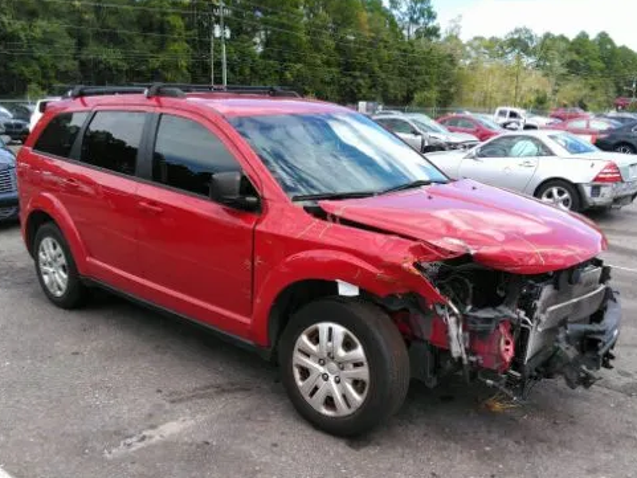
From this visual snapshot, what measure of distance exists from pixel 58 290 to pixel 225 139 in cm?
252

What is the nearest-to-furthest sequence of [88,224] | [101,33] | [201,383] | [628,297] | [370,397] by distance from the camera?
[370,397] < [201,383] < [88,224] < [628,297] < [101,33]

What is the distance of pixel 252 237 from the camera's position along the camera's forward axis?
3.93 meters

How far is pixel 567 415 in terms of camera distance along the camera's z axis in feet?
13.3

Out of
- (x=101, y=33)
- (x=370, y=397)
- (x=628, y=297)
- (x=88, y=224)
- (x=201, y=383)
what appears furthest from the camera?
(x=101, y=33)

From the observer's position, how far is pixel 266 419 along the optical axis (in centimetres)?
391

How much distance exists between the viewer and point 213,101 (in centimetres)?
464

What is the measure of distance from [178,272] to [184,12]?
67999 millimetres

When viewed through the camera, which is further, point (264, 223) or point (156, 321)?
point (156, 321)

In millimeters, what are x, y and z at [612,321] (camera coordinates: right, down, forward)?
(1745, 488, 3965)

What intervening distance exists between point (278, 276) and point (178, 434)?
3.46 feet

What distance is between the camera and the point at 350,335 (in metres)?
3.51

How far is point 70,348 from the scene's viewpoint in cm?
495

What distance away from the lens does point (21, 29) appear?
55.4 meters

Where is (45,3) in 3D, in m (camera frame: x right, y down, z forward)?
(-23.83, -20.56, 58.91)

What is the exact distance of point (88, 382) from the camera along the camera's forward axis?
14.4 feet

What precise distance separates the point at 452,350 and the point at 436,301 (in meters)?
0.30

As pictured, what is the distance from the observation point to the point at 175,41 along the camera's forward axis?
2565 inches

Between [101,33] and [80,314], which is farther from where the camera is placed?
[101,33]

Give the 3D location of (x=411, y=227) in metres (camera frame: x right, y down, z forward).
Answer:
(0.48, -0.06, 3.50)

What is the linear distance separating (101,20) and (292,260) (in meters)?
64.6

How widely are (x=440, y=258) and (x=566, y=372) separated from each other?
103 cm

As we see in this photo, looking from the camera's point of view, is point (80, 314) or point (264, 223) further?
point (80, 314)
